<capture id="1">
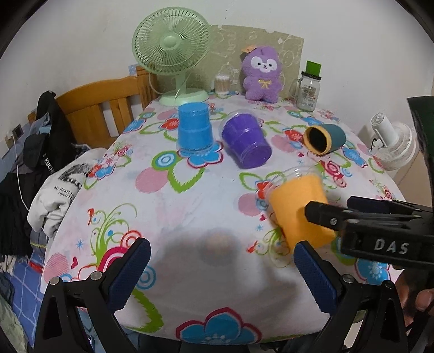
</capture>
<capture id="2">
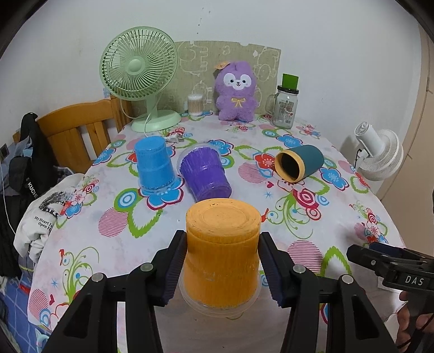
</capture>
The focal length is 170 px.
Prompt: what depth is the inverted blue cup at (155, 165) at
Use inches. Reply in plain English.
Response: From where the picture was taken, the inverted blue cup at (155, 165) is about 10.4 inches away.

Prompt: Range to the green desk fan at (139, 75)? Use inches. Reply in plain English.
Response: In camera coordinates, the green desk fan at (139, 75) has a depth of 13.9 inches.

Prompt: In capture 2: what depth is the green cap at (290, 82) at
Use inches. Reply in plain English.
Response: The green cap at (290, 82) lies at roughly 17.5 inches from the camera.

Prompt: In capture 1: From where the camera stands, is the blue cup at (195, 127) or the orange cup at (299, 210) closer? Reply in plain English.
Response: Between the blue cup at (195, 127) and the orange cup at (299, 210), the one closer to the camera is the orange cup.

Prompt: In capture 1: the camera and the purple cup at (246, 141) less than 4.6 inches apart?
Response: no

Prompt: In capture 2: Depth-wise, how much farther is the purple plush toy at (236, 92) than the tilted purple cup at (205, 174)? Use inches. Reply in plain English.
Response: The extra depth of the purple plush toy at (236, 92) over the tilted purple cup at (205, 174) is 10.4 inches.

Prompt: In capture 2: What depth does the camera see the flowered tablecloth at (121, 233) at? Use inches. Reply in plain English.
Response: From where the picture was taken, the flowered tablecloth at (121, 233) is about 8.6 inches away.

